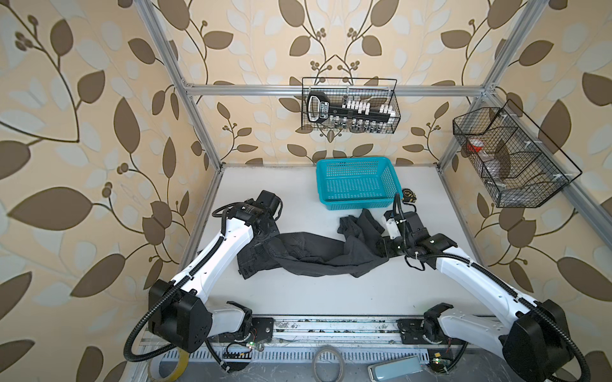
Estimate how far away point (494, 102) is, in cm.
86.6
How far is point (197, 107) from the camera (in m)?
1.01
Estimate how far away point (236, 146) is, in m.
1.18
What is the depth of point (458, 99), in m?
0.98
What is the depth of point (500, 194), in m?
0.65
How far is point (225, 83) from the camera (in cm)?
93.5
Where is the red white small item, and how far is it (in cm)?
(476, 146), 82.3 cm
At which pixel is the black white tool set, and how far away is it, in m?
(319, 109), 0.865 m
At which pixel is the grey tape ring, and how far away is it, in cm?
(328, 346), 73.5 cm
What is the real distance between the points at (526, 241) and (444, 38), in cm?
73.6
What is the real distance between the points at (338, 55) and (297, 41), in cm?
15.2
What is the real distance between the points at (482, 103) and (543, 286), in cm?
69.1
